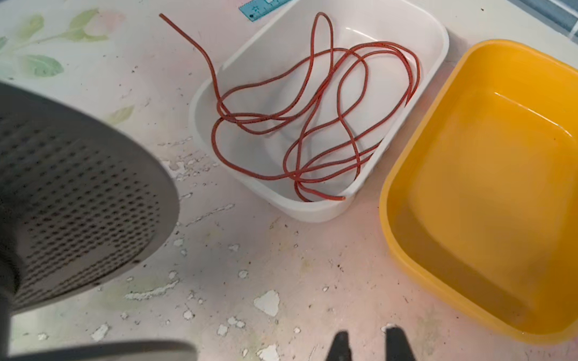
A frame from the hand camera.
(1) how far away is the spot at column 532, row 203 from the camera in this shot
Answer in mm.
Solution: Looking through the camera, the spot at column 532, row 203 is about 312 mm away.
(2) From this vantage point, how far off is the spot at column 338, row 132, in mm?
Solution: The z-distance from the camera to the spot at column 338, row 132 is 369 mm.
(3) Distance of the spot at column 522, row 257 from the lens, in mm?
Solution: The spot at column 522, row 257 lies at roughly 295 mm from the camera.
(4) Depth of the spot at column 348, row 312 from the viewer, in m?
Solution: Along the camera's viewing axis, the spot at column 348, row 312 is 0.304 m out.
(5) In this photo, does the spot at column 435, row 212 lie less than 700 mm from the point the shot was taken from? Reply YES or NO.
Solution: YES.
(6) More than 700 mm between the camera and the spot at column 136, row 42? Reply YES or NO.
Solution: NO.
